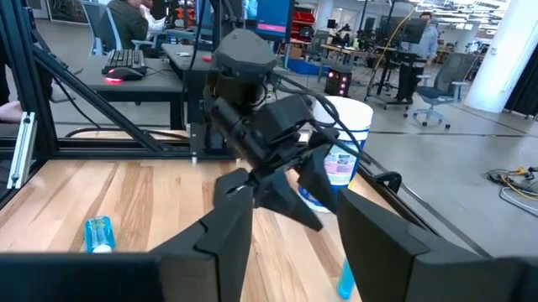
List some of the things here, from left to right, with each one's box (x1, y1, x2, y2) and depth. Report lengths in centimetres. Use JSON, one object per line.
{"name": "grey desk", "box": [77, 55, 185, 130], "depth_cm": 99.6}
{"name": "blue bottle", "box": [85, 216, 115, 253], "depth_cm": 39.3}
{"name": "black keyboard", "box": [102, 49, 147, 75], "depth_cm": 116.5}
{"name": "black computer mouse", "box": [105, 67, 144, 81], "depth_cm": 97.3}
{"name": "computer monitor", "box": [243, 0, 294, 43], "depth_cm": 96.4}
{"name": "blue bin", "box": [287, 59, 329, 76], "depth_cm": 559.7}
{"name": "computer monitor", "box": [299, 26, 314, 38], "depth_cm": 526.5}
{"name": "office chair", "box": [305, 30, 330, 61], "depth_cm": 538.5}
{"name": "blue bottle", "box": [338, 259, 355, 299], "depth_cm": 37.3}
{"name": "computer monitor", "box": [363, 18, 375, 31], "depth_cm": 498.0}
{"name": "computer monitor", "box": [401, 18, 427, 44], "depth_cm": 449.8}
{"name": "office chair", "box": [412, 53, 477, 129], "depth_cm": 413.2}

